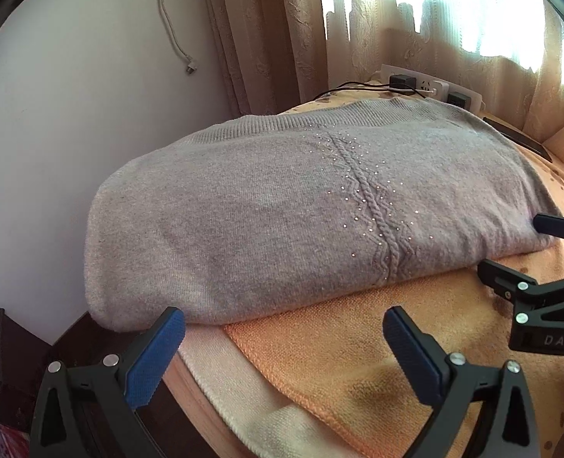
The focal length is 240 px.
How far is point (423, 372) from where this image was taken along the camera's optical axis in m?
0.061

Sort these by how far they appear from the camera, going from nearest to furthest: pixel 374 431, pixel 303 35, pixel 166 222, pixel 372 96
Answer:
pixel 374 431 → pixel 166 222 → pixel 372 96 → pixel 303 35

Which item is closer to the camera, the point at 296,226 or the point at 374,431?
the point at 374,431

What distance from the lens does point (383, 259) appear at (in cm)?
12.0

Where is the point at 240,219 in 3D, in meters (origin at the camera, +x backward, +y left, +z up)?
(-0.148, 0.026, 0.006)

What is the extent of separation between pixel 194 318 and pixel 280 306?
0.051 metres

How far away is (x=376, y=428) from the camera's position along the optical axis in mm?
72

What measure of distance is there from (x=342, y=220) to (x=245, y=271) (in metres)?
0.064

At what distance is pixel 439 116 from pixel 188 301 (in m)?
0.348

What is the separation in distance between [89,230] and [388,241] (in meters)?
0.232

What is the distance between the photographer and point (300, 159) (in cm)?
18.0

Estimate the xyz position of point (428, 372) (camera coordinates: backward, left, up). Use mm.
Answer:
(-59, -50, -49)

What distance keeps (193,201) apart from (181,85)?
83.7 cm

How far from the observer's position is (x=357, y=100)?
1.188 ft

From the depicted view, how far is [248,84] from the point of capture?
749 millimetres

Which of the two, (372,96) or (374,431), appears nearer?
(374,431)

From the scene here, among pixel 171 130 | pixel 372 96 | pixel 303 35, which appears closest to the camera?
pixel 372 96

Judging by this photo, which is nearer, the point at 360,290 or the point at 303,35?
the point at 360,290

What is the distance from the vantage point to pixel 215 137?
0.837 feet

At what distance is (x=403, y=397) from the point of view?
7.9 centimetres

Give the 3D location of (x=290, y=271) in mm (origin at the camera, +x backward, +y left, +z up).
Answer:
(-124, -5, -23)

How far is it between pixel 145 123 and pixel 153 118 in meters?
0.036

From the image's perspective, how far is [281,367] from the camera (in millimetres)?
111
